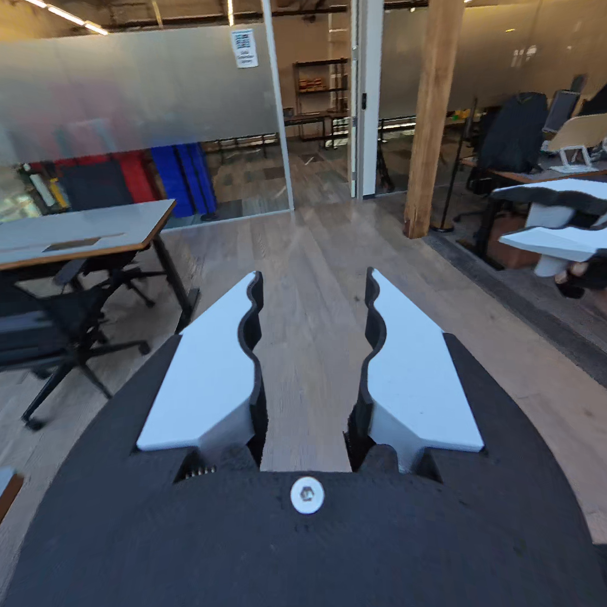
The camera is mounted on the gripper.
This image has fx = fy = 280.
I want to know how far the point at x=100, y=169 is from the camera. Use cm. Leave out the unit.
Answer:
218.1
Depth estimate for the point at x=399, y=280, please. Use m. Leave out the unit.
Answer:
2.250
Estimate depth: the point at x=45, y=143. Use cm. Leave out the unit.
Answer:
298.8
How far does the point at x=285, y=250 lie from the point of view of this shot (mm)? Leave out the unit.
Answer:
2880
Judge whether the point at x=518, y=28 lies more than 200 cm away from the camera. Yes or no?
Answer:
yes
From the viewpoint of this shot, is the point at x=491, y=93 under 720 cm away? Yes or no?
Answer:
yes
